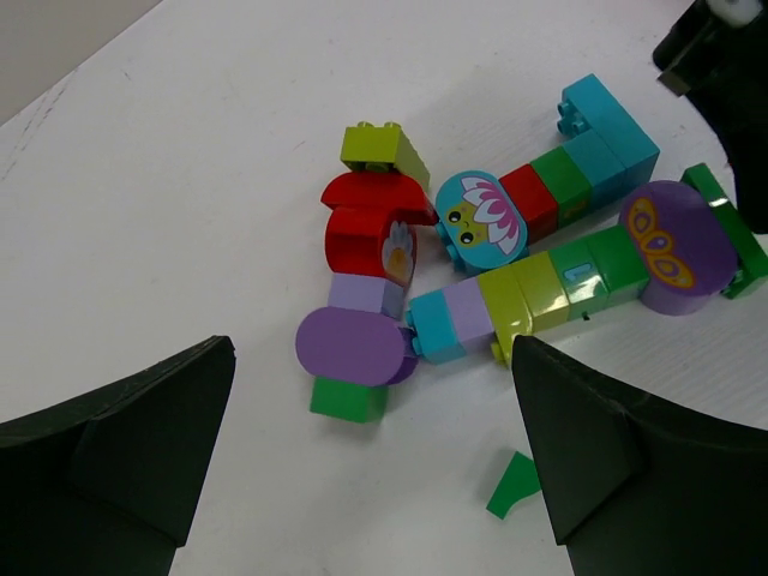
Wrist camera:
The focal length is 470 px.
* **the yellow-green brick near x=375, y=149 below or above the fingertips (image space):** Above.
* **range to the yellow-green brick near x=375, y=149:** 24.4 centimeters.
